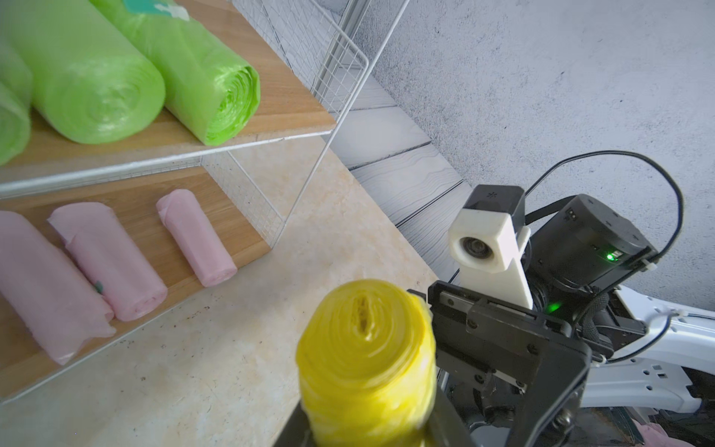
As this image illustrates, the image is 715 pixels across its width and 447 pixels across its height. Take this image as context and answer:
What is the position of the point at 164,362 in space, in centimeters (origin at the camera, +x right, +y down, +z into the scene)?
(-23.2, 13.3, 28.5)

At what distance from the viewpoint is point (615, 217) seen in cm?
18.3

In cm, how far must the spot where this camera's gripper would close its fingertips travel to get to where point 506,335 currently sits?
11.5

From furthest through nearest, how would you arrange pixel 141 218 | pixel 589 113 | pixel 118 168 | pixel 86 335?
1. pixel 589 113
2. pixel 141 218
3. pixel 86 335
4. pixel 118 168

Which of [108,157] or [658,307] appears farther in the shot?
[658,307]

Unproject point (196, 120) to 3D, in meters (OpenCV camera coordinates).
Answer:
(-0.101, -0.064, 0.148)

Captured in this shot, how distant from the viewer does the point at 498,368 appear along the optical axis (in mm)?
186

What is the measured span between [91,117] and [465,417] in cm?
57.6

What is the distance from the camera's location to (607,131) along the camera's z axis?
0.48m

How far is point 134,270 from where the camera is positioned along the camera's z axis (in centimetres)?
26.8

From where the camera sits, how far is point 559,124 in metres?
0.51

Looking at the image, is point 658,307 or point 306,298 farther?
point 306,298

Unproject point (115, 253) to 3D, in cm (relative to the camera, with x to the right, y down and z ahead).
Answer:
(-26.8, 1.7, 26.7)

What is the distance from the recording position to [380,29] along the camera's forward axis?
0.61 m

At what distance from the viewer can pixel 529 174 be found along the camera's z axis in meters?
0.56

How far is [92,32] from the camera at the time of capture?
10.9 cm

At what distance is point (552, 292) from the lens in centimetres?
20.9

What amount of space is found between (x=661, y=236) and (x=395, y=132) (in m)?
0.59

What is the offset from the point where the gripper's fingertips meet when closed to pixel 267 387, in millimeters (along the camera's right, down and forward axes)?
(-131, 136, 236)

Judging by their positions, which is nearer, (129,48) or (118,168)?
(129,48)

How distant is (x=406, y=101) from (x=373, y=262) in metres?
0.39

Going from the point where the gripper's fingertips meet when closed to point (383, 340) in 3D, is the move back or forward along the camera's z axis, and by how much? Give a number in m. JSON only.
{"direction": "back", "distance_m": 0.023}

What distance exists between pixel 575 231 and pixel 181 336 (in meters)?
0.41

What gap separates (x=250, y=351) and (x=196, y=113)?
296mm

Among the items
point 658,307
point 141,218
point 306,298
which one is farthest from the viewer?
point 306,298

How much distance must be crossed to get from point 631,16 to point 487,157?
11.36 inches

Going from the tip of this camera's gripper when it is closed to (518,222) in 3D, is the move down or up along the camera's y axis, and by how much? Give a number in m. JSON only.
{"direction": "up", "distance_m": 0.058}
